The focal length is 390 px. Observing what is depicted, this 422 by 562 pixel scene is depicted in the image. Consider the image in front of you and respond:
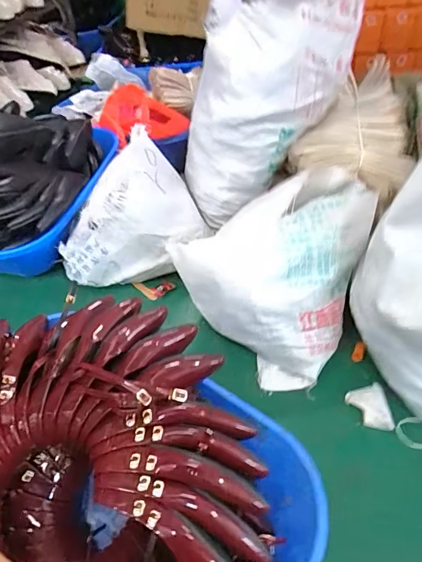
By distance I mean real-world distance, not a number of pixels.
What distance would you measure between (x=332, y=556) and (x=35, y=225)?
0.881 m

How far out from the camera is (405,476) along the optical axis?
2.166 ft

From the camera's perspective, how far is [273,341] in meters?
0.751

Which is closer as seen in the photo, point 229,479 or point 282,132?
point 229,479

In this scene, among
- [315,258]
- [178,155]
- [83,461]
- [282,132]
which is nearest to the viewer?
[83,461]

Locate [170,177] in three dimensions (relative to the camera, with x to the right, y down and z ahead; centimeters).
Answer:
(-10.8, -27.7, 104.0)

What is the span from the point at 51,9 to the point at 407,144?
156.3 centimetres

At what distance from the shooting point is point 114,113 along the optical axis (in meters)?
1.265

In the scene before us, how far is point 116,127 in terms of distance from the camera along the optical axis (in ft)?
3.879

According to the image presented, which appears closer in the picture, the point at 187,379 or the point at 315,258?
the point at 187,379

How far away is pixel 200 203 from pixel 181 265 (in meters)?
0.320

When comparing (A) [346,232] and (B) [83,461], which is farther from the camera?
(A) [346,232]

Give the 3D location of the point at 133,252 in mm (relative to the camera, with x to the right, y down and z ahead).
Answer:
(-180, -65, 903)

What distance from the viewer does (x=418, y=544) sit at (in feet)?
2.075

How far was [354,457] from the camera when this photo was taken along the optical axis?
0.686 meters

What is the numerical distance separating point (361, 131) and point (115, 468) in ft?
2.548

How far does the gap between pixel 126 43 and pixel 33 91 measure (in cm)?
57.4

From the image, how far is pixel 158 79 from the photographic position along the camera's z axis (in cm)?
123.8

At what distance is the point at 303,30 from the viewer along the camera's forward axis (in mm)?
717

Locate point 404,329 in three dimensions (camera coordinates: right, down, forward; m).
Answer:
(0.308, 0.078, 0.620)

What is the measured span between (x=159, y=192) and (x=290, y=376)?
533 millimetres

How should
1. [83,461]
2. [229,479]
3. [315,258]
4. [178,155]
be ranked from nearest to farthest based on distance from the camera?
[229,479] < [83,461] < [315,258] < [178,155]

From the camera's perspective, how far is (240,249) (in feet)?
2.406
